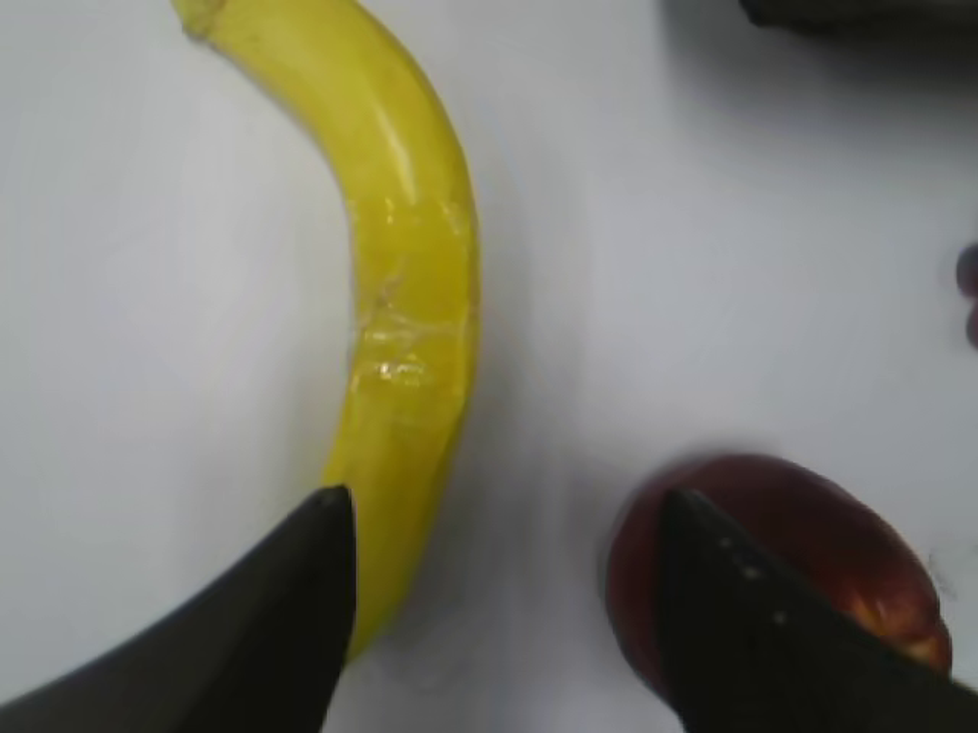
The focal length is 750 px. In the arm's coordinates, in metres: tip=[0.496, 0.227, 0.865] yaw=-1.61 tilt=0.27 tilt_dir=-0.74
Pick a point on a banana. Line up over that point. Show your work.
Banana: pixel (321, 54)
Going straight down, the gripper lands at: (453, 427)
Offset right in the image ≈ -0.032 m
Offset up in the image ≈ 0.092 m
Image right, in the arm's axes = (cos(yaw), sin(yaw)) = (cos(-1.61), sin(-1.61)) = (-0.039, -0.999)
Image up, in the arm's axes = (-sin(yaw), cos(yaw)) = (0.999, -0.039)
Move = offset right * image right + offset up * image up = -0.032 * (-0.039, -0.999) + 0.092 * (0.999, -0.039) = (0.093, 0.028) m
Target = tip + move = (0.496, 0.227) + (0.093, 0.028) = (0.589, 0.255) m
Distance to move = sqrt(0.093^2 + 0.028^2) = 0.097 m
Lined up already (within 0.02 m)? 0.097 >= 0.02, so no
